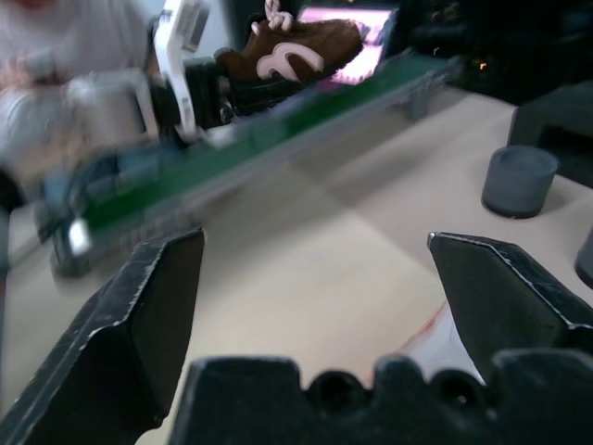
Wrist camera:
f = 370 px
Query: depth from camera for point <473, 197>
(Unit: inches)
Result: 17.7 in
Query: Give the pixel coordinates of the lifted shoe. It may not be in the frame, in which case answer 'skip'.
Result: <287, 51>
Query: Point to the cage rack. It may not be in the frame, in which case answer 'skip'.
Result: skip
Query: Tell me which of point <492, 288> and point <435, 235> sits nearer to the lens.
Result: point <492, 288>
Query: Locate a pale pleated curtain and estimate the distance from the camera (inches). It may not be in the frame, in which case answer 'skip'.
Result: skip
